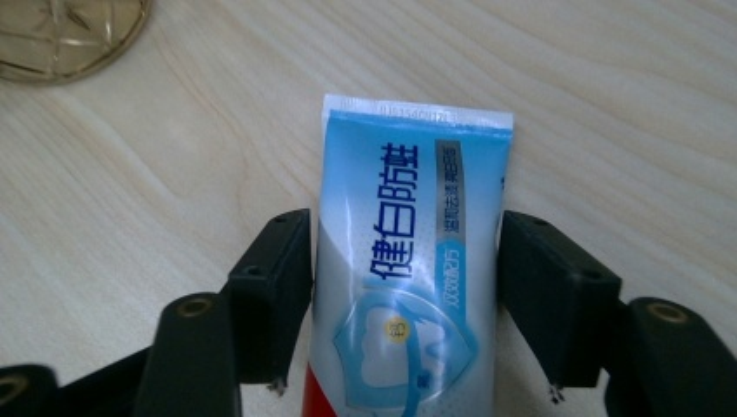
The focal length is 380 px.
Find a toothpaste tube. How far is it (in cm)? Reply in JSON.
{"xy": [402, 344], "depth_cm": 7.7}
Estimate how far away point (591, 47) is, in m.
0.131
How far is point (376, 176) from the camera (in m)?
0.103
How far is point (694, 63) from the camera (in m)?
0.127
